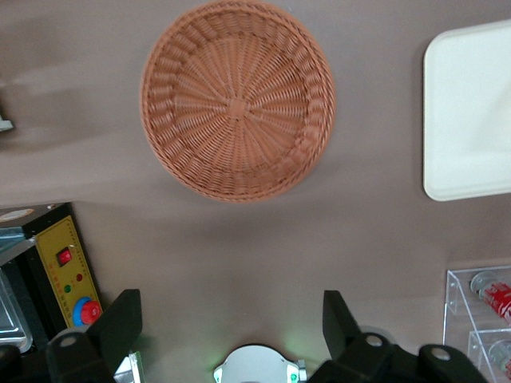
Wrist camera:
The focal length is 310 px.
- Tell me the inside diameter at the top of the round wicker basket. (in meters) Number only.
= 0.274
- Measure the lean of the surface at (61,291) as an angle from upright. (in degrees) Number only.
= 1
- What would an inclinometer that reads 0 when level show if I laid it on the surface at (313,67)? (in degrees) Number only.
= 63
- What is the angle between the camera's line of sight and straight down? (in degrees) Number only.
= 18
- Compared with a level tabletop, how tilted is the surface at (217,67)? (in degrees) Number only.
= 2
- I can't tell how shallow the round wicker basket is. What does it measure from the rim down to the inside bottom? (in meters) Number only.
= 0.046
